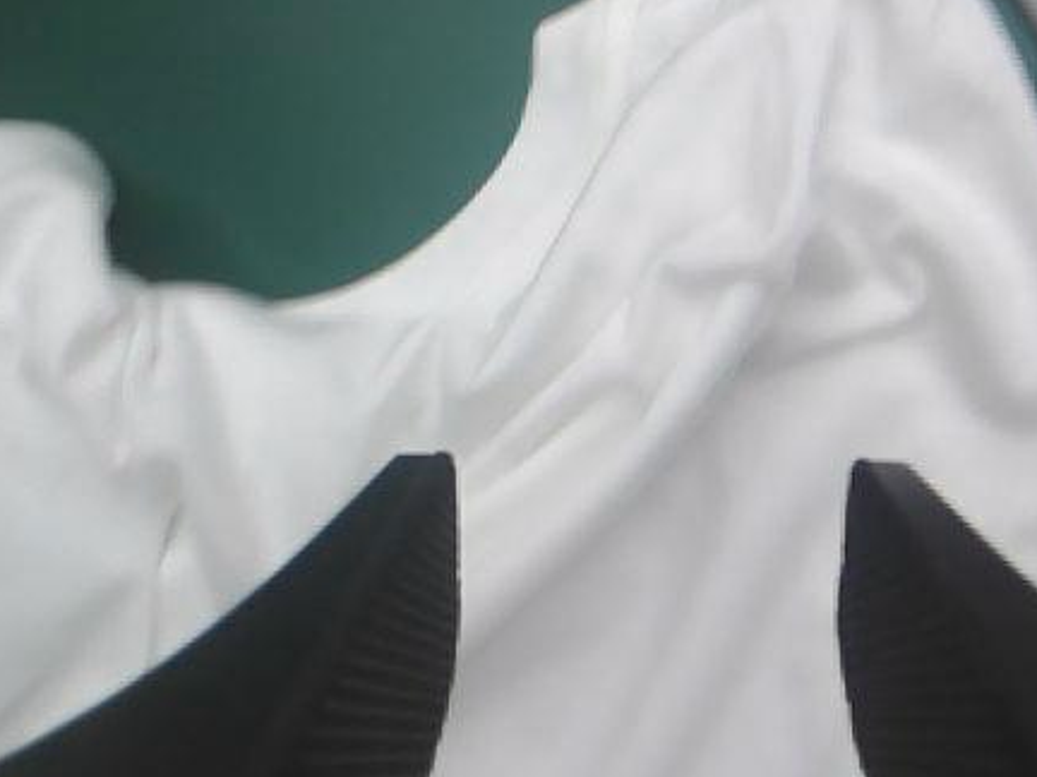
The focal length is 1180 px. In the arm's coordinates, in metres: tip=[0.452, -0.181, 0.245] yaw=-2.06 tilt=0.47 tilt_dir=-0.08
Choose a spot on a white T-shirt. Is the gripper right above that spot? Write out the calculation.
White T-shirt: pixel (774, 248)
Spot straight below the gripper: (774, 414)
Gap right in the image ≈ -0.001 m
Gap up in the image ≈ 0.040 m
Image right, in the arm's axes = (cos(yaw), sin(yaw)) = (cos(-2.06), sin(-2.06)) = (-0.470, -0.883)
Image up, in the arm's axes = (-sin(yaw), cos(yaw)) = (0.883, -0.470)
Move = gap right × image right + gap up × image up = -0.001 × (-0.470, -0.883) + 0.040 × (0.883, -0.470) = (0.036, -0.018) m
New position = tip + move = (0.452, -0.181) + (0.036, -0.018) = (0.488, -0.199) m
Distance to move = √(0.036² + (-0.018)²) = 0.040 m
Lined up (within 0.02 m)? 0.040 ≥ 0.02, so no
